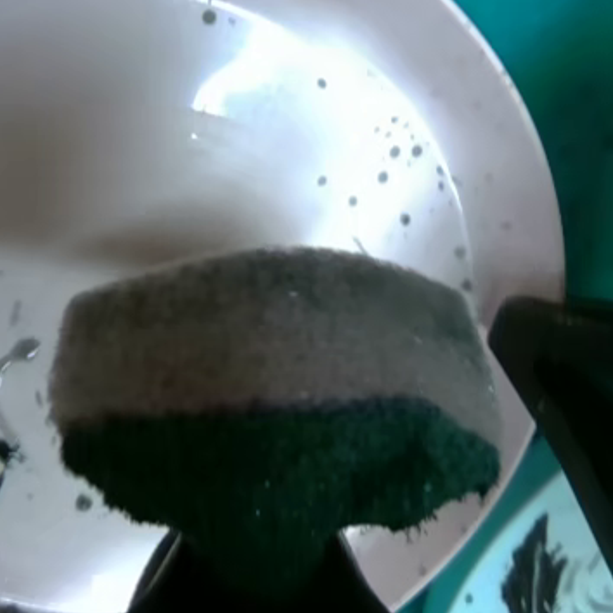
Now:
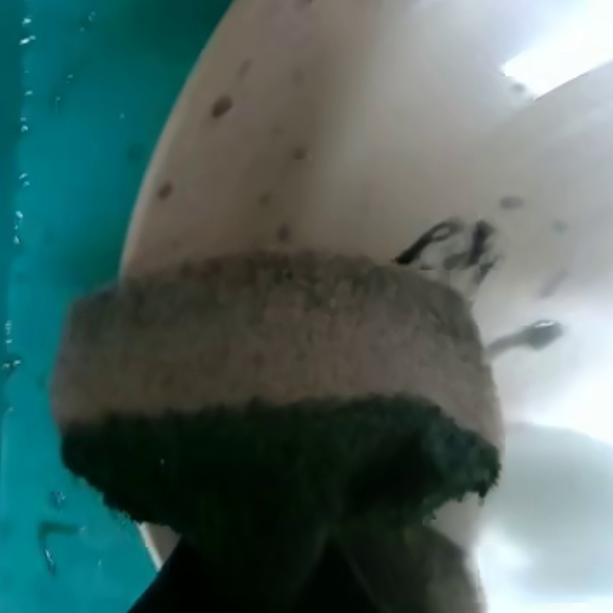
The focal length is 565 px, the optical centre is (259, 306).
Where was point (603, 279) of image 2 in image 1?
[46, 306]
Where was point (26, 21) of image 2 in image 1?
out of view
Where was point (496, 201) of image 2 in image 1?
out of view
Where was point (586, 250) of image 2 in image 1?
[24, 289]
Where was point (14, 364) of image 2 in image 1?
out of view
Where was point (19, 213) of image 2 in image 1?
out of view
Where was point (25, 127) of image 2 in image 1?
out of view
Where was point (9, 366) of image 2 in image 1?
out of view
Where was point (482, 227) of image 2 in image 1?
out of view
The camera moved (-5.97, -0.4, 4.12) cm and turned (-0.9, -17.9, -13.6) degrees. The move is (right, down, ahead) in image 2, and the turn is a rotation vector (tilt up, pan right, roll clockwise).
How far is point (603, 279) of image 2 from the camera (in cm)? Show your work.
Same point in image 1: (46, 306)
Lens distortion: small
With the camera's turn undone = (46, 306) rotated by (0.9, 17.9, 13.6) degrees = (237, 271)
Disparity in x = 237 - 603 = -366 px
Pixels from centre = 237 - 259 = -22 px
Depth = (focal length * move right - pixels from centre * move ahead) / disparity = (565 * (-5.97) - (-22) * 4.12) / (-366) = (-3373.05 - (-90.64)) / (-366) = -3282.41 / (-366) = 9.0 cm
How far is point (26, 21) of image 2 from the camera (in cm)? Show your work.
Same point in image 1: out of view, so can't triangulate
Depth by eye ~ 8.8 cm
